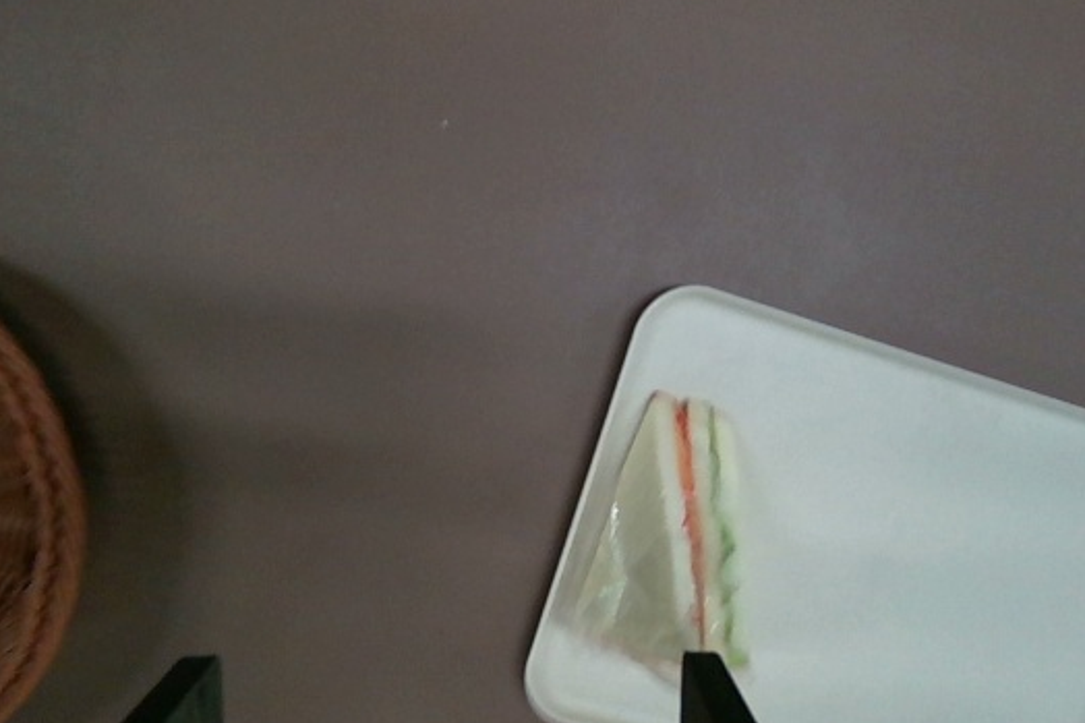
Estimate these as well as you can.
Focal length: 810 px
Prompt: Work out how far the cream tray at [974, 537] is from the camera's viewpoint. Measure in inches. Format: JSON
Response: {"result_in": 19.1}

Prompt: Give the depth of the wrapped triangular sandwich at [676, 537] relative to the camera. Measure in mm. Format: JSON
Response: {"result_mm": 465}

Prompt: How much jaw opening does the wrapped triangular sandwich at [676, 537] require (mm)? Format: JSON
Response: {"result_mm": 82}

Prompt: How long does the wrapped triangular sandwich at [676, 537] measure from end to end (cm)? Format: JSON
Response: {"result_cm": 16.5}

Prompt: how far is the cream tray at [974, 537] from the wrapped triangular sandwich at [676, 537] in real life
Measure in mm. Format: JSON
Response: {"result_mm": 186}

